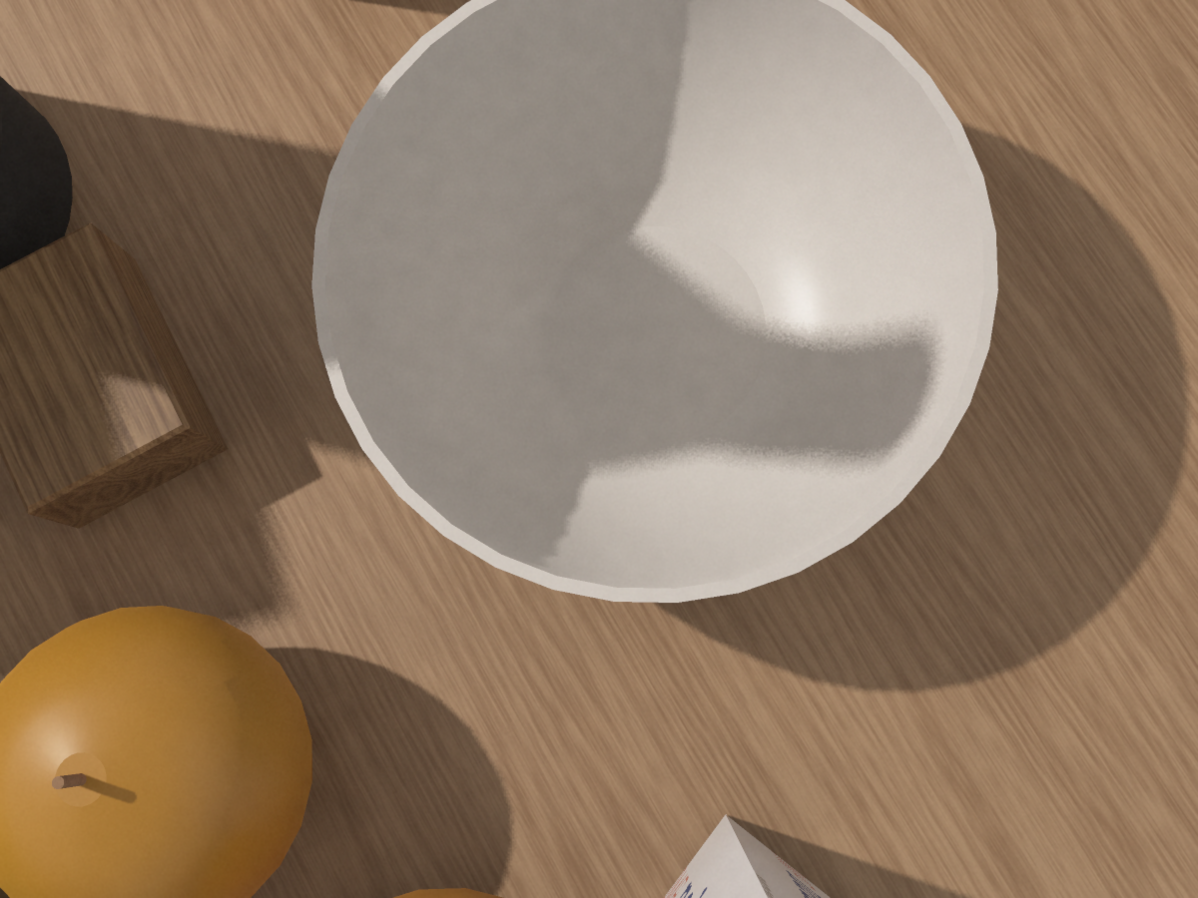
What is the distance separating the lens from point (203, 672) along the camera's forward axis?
0.285 meters

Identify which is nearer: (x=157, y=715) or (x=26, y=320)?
(x=157, y=715)

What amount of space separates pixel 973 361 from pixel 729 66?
0.340 feet

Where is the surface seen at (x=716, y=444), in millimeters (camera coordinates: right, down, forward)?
(31, -1, 342)

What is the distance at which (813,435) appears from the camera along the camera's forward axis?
33.2cm

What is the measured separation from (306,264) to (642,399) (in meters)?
0.101

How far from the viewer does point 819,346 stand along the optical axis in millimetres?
342

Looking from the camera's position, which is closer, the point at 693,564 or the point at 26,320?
the point at 693,564

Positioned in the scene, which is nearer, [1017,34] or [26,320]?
[26,320]

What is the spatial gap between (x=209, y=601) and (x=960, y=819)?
0.201 meters

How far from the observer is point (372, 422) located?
0.294 m

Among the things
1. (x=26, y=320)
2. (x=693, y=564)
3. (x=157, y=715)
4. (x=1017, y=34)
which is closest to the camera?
(x=157, y=715)

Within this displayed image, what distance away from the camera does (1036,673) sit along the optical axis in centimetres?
33.2

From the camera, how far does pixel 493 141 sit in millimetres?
337

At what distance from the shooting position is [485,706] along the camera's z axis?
337 mm

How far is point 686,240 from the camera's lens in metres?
0.354

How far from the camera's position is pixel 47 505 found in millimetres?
323

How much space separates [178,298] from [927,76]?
20.6 centimetres

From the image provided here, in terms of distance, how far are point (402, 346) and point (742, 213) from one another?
99 mm

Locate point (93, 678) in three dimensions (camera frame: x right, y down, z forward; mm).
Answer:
(-107, 49, 278)

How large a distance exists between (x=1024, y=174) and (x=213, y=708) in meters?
0.250

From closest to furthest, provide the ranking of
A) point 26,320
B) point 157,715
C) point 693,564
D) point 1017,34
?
1. point 157,715
2. point 693,564
3. point 26,320
4. point 1017,34

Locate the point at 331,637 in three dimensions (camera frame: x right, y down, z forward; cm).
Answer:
(-7.0, 4.9, 34.3)
